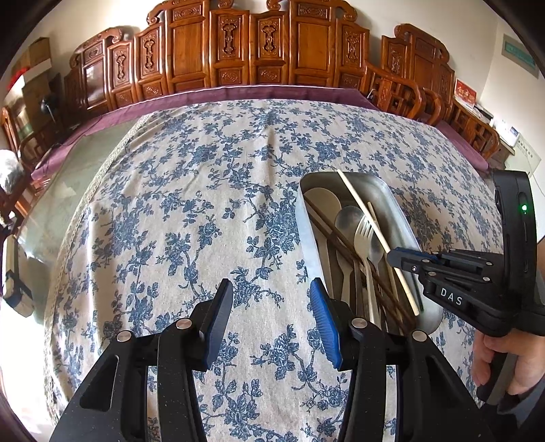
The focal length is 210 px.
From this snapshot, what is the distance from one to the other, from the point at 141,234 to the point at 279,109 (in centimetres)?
44.0

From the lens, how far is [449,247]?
0.25 metres

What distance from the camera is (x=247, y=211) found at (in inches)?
10.80

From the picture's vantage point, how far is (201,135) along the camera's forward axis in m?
0.39

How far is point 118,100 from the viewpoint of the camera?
2.869 feet

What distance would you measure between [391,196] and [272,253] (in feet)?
0.55

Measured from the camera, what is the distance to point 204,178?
311 mm

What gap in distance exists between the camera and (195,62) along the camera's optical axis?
83.1 centimetres

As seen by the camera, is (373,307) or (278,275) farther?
(278,275)

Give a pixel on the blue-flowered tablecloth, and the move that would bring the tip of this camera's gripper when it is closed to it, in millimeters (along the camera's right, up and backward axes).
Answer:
[191, 204], offset (-115, 73, -150)

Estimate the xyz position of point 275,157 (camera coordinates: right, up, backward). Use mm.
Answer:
(5, 129, -349)

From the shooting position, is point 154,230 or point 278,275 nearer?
point 278,275

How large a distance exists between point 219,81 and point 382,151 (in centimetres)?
103.0

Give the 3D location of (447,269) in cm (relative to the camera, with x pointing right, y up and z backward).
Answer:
(13.7, -3.0, -12.0)

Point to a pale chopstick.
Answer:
(361, 204)

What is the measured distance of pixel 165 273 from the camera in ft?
0.72

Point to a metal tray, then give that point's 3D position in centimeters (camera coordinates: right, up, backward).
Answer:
(388, 196), at (15.0, 4.6, -23.8)

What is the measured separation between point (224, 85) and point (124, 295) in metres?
1.20

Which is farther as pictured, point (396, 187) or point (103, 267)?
point (396, 187)

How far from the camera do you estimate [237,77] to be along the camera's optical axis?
3.069 feet
